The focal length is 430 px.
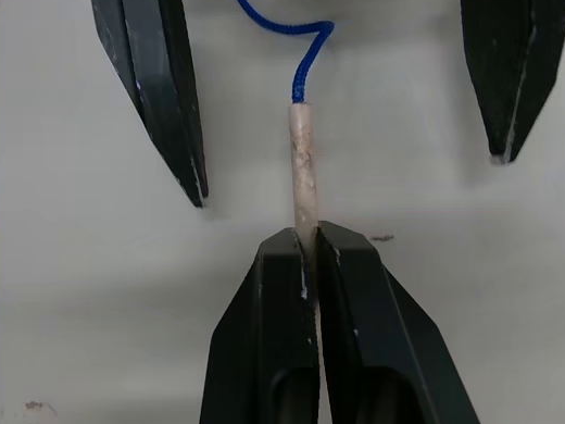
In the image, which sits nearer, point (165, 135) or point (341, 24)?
point (165, 135)

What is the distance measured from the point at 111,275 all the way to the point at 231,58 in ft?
0.219

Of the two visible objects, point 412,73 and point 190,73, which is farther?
point 412,73

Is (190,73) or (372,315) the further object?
(190,73)

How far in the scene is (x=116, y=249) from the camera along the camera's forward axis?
0.107m

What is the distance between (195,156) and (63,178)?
45 mm

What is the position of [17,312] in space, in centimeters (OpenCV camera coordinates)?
(-6.6, 2.5, 10.3)

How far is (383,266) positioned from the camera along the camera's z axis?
7.5cm

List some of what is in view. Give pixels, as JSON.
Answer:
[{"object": "braided dark-blue lace", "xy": [299, 87]}]

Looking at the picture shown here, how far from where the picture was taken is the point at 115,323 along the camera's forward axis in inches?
4.07

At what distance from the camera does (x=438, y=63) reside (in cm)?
12.0

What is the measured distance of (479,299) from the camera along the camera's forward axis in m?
0.107

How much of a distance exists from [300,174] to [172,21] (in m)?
0.045

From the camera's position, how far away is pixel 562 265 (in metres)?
0.110

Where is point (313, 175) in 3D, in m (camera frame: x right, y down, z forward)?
(0.008, -0.009, 0.106)

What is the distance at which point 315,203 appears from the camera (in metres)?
0.105

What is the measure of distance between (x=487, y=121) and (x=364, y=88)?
34mm

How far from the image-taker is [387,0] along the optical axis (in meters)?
0.123
